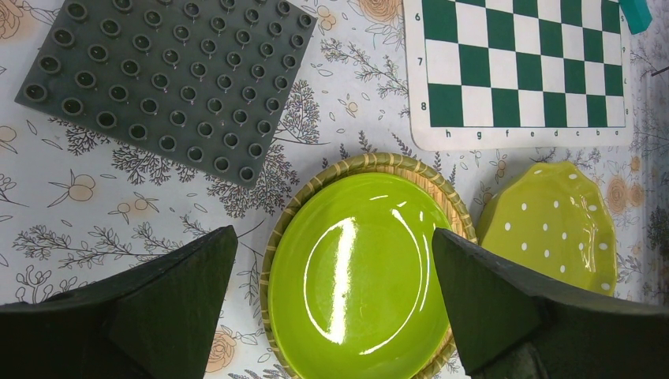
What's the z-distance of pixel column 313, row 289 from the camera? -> 8.9 inches.
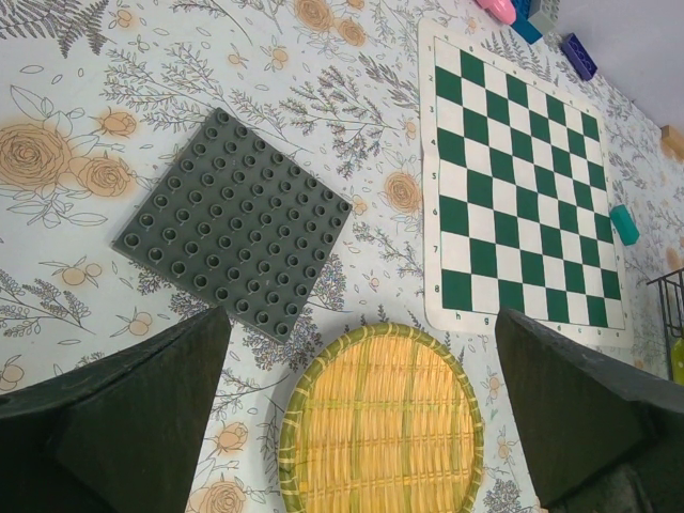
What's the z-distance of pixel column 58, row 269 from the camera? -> 10.9 inches.
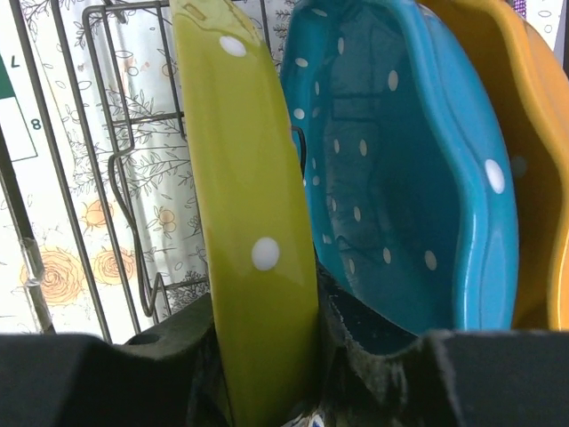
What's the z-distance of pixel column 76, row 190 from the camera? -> 9.9 inches.
